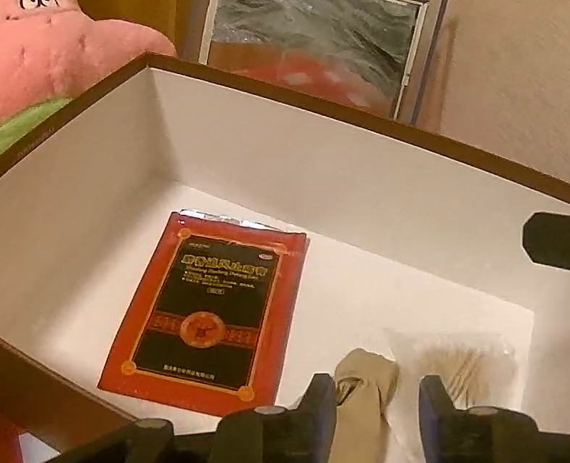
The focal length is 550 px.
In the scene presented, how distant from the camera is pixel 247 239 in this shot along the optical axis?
413 mm

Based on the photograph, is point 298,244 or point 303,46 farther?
point 303,46

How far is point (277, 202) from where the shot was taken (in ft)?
1.391

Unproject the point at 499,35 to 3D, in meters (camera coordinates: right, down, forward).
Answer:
(0.170, -0.164, 0.400)

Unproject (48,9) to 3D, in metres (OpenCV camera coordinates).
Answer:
(-0.203, -0.183, 0.395)

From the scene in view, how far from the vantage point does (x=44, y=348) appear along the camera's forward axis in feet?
1.087

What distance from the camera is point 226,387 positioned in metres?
0.321

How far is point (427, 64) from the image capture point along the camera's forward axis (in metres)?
0.438

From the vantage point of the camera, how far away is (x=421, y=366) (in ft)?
1.112

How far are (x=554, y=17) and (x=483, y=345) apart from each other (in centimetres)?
24.9

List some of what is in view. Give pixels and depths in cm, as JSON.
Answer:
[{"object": "knotted beige cloth", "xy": [362, 419], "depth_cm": 29.4}, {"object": "pink starfish plush", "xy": [30, 35], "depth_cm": 37.7}]

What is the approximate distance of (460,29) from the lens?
0.443 metres

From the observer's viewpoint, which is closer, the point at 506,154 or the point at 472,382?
the point at 472,382

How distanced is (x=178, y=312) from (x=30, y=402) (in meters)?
0.142

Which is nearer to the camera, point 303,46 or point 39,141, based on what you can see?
point 39,141

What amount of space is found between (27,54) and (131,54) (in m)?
0.097

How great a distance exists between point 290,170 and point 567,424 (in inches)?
10.22

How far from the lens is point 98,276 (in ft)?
1.250
